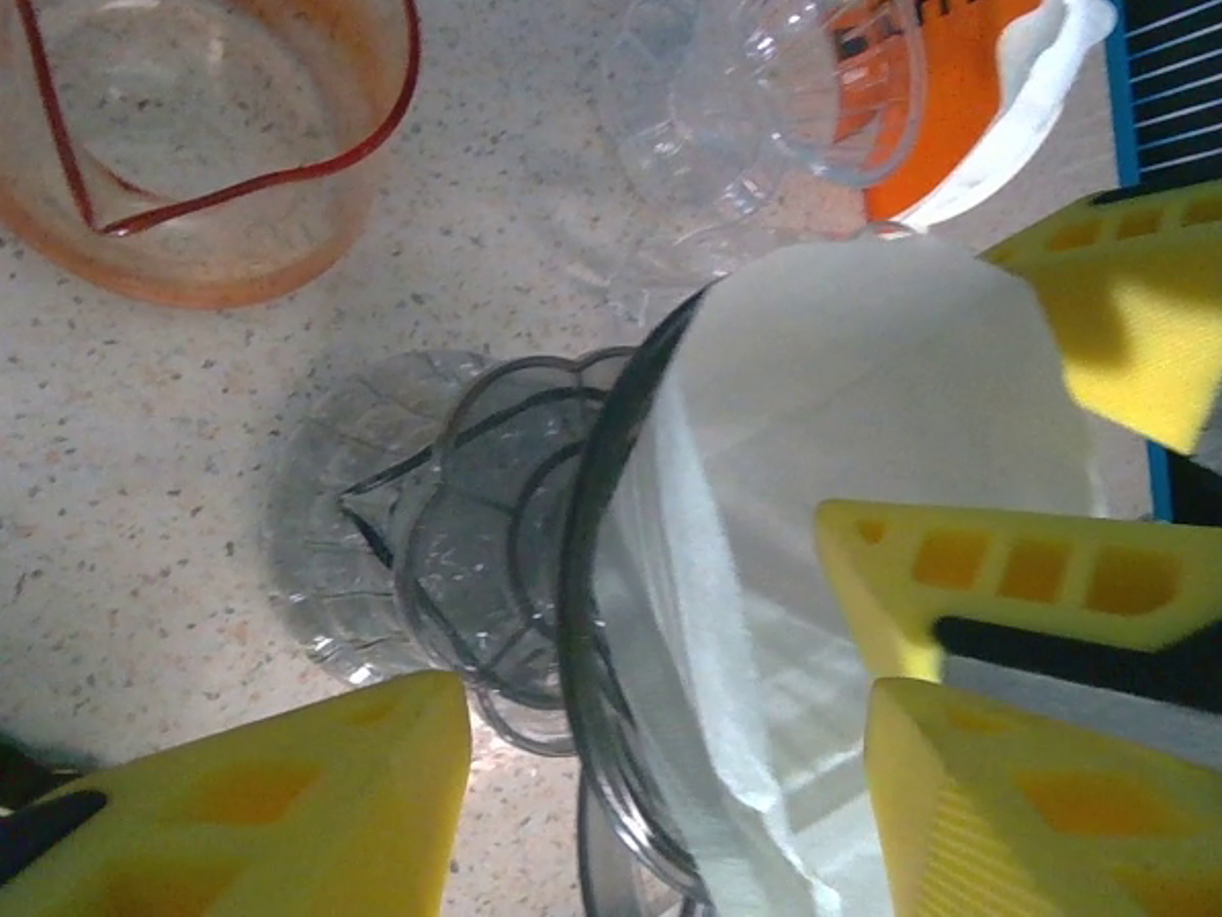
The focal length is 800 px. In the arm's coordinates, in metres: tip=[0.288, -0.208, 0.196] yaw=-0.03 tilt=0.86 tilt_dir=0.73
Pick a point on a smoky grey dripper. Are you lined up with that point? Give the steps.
Smoky grey dripper: pixel (594, 610)
Going straight down, the gripper lands at: (590, 690)
Offset right in the picture ≈ 0.001 m
Offset up in the picture ≈ 0.010 m
Picture right, in the arm's axes = (cos(yaw), sin(yaw)) = (cos(-0.03), sin(-0.03)) = (1.000, -0.030)
Picture up, in the arm's axes = (-sin(yaw), cos(yaw)) = (0.030, 1.000)
Move = offset right * picture right + offset up * picture up = 0.001 * (1.000, -0.030) + 0.010 * (0.030, 1.000) = (0.001, 0.010) m
Goal = tip + move = (0.288, -0.208) + (0.001, 0.010) = (0.289, -0.198) m
Length of the move = sqrt(0.001^2 + 0.010^2) = 0.010 m
Lined up (within 0.02 m)? 0.010 < 0.02, so yes
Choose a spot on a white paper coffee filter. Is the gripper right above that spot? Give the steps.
White paper coffee filter: pixel (860, 447)
Going straight down, the gripper lands at: (590, 690)
Offset right in the picture ≈ 0.049 m
Offset up in the picture ≈ 0.033 m
Picture right, in the arm's axes = (cos(yaw), sin(yaw)) = (cos(-0.03), sin(-0.03)) = (1.000, -0.030)
Picture up, in the arm's axes = (-sin(yaw), cos(yaw)) = (0.030, 1.000)
Move = offset right * picture right + offset up * picture up = 0.049 * (1.000, -0.030) + 0.033 * (0.030, 1.000) = (0.050, 0.032) m
Goal = tip + move = (0.288, -0.208) + (0.050, 0.032) = (0.338, -0.176) m
Length of the move = sqrt(0.050^2 + 0.032^2) = 0.059 m
Lined up (within 0.02 m)? 0.059 >= 0.02, so no
